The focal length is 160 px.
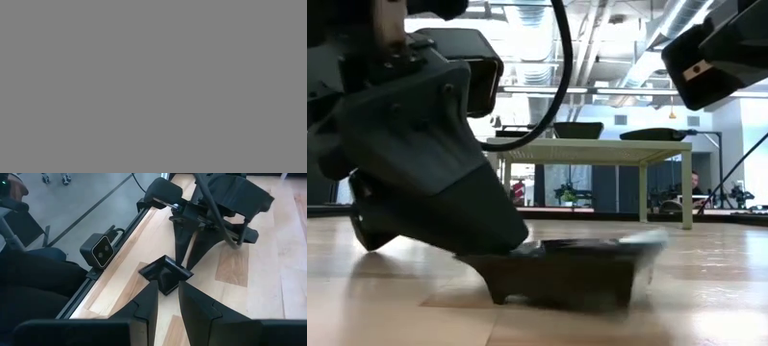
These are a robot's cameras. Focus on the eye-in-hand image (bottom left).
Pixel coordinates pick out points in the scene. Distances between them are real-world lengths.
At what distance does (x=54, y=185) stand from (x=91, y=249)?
3573mm

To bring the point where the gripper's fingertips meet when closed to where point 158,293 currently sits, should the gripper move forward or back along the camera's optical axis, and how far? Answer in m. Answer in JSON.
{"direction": "forward", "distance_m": 0.133}

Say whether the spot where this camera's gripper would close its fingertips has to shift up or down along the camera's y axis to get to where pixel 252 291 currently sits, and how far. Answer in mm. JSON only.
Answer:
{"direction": "down", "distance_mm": 25}

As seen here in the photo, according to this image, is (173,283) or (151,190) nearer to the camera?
(151,190)

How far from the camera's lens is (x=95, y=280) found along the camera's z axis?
272 millimetres

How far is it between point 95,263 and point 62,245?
1733 millimetres

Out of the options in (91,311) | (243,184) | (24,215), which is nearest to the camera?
(243,184)

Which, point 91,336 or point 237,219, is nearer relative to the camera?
point 91,336

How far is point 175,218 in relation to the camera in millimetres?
235

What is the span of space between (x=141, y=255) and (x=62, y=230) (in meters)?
1.996

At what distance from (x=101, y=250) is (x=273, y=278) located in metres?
0.276

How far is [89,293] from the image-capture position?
0.257 metres

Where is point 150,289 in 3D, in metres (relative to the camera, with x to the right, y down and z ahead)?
(-0.001, 0.016, 0.089)

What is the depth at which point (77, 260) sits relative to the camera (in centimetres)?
153.2

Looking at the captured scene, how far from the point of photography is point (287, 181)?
16.20 inches

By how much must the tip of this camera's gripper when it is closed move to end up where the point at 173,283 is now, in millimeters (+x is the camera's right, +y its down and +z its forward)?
(21, 16, 134)

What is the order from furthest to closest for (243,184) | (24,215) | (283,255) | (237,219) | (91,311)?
1. (24,215)
2. (237,219)
3. (283,255)
4. (91,311)
5. (243,184)

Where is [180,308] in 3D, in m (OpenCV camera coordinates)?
(0.017, 0.029, 0.098)

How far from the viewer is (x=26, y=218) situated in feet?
5.576

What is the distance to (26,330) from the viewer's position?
0.117 feet

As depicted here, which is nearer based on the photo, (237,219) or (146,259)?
(146,259)

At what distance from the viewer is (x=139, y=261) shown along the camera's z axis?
0.950ft

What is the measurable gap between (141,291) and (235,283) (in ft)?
0.651

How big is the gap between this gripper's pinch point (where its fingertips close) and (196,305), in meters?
0.038

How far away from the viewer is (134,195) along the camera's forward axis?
7.584ft

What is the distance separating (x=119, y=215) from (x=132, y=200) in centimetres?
37.7

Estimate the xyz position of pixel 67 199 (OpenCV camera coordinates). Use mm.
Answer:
(-1401, -1011, 2514)
